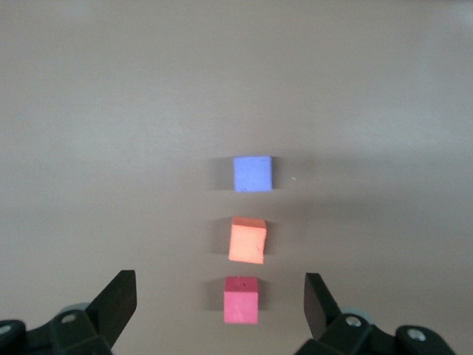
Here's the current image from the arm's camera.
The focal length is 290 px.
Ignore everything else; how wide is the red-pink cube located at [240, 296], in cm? 6.0 cm
